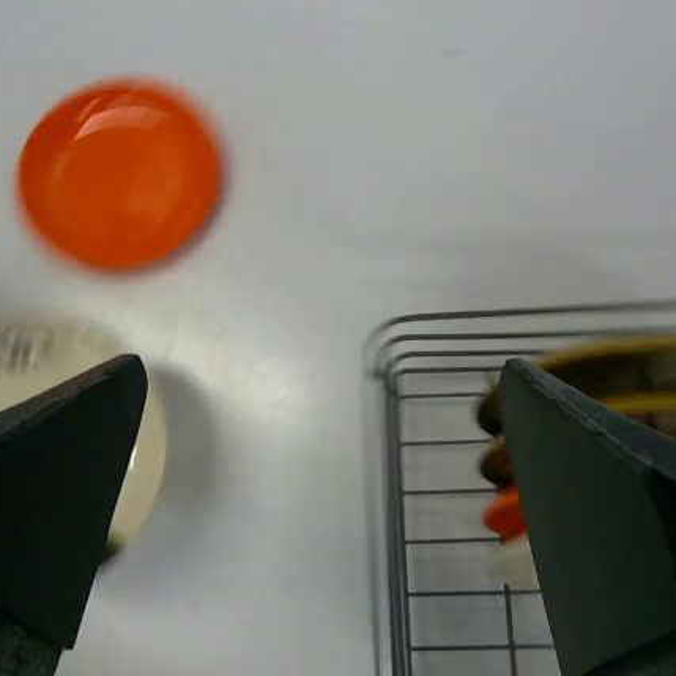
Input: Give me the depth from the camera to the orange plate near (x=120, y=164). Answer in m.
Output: ~0.450 m
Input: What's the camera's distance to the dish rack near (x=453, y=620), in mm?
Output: ~390 mm
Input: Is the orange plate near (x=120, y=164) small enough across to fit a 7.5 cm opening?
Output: No
